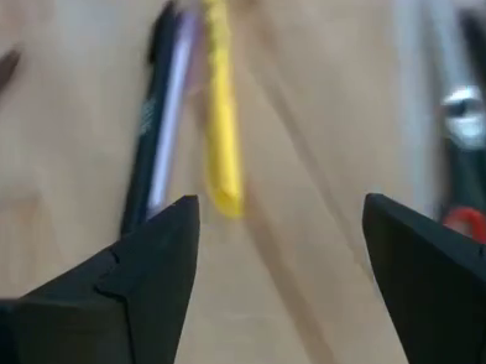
Input: Looking at this image, would you say the pens at pixel <174, 98> sits within 76 mm of the gripper's fingertips in a direct line?
(1) Yes
(2) No
Output: 2
Input: If the pens at pixel <174, 98> stays put, which way does the red-handled scissors at pixel <466, 222> go to reach it, right or left?
(1) left
(2) right
Output: 1
Input: Direction in the image for moving the pens at pixel <174, 98> to the red-handled scissors at pixel <466, 222>? Pick up or down.
(1) up
(2) down
Output: 2
